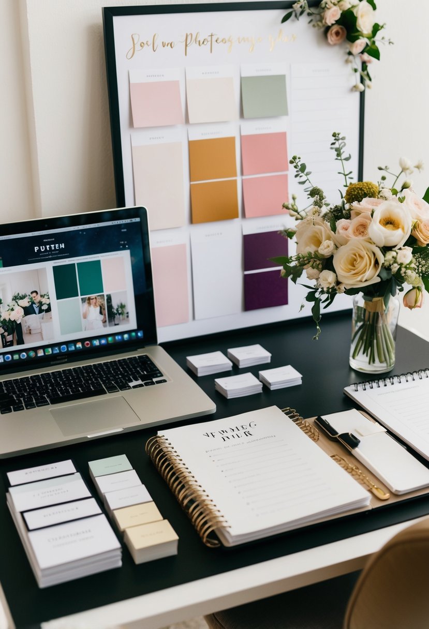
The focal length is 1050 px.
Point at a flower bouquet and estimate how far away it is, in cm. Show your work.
Position in the image: (361, 253)
Edges: (343, 136), (379, 370)
Apparent size = √((379 - 343)² + (370 - 136)²) = 237 px
True size ≈ 32.6 cm
Distance = focal length × true size / apparent size = 1050 × 32.6 / 237 = 144.4 cm
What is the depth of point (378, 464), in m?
1.289
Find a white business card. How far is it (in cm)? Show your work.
Position in the image: (72, 541)
Edges: (32, 549), (113, 533)
Apparent size = √((113 - 32)² + (549 - 533)²) = 83 px
True size ≈ 9.1 cm
Distance = focal length × true size / apparent size = 1050 × 9.1 / 83 = 115.1 cm
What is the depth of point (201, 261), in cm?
162.6
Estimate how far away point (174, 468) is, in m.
1.278
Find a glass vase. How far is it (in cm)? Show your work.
Position in the image: (373, 334)
Edges: (370, 373), (376, 297)
Apparent size = √((376 - 370)² + (373 - 297)²) = 76 px
True size ≈ 11.1 cm
Distance = focal length × true size / apparent size = 1050 × 11.1 / 76 = 153.4 cm
